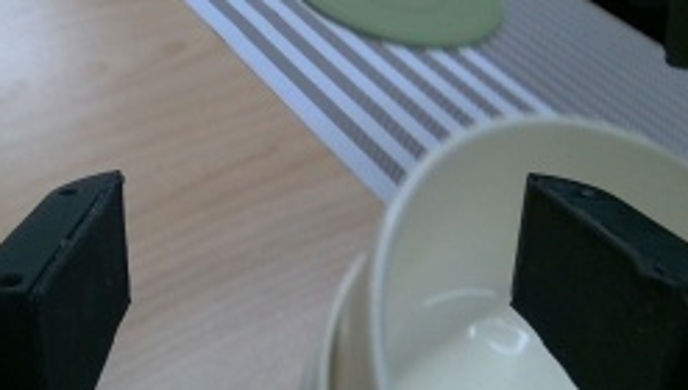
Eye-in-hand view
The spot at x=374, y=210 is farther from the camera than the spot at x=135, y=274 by 58 millimeters.
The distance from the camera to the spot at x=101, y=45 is 320 millimeters.
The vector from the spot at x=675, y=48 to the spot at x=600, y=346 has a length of 80 millimeters.
